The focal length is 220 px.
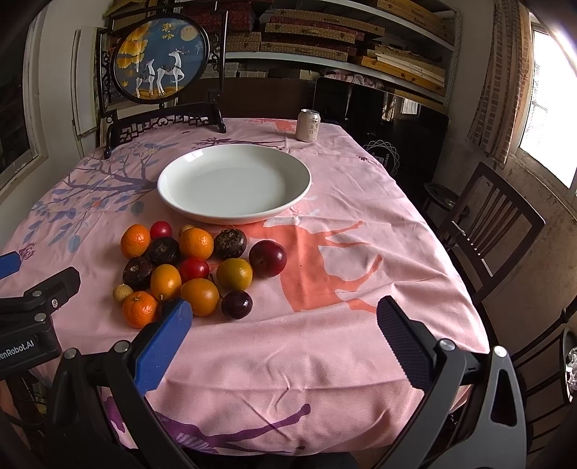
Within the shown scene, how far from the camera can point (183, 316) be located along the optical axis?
0.099 m

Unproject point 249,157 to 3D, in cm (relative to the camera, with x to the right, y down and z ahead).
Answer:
(-7.3, -16.0, 43.4)

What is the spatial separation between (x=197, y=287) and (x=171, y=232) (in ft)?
0.364

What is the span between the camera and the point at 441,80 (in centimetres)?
97.3

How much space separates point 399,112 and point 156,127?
1322 millimetres

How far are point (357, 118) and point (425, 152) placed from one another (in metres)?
0.554

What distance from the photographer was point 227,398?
0.135m

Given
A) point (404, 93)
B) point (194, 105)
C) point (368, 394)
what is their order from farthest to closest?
point (404, 93) > point (194, 105) > point (368, 394)

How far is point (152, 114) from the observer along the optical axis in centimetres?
51.4

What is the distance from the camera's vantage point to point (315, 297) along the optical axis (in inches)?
8.99

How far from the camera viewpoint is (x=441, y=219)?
120.1 centimetres

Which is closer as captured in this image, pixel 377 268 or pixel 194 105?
pixel 377 268

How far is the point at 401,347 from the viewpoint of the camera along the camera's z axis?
78mm

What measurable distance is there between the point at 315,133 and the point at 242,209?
396 millimetres

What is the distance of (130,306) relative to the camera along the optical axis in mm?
161

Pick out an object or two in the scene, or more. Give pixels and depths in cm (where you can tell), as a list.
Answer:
- wooden chair (487,224)
- drink can (308,125): 56.2 cm

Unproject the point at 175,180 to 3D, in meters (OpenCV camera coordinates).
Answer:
(-0.192, -0.097, 0.345)

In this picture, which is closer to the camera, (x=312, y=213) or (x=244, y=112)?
(x=312, y=213)
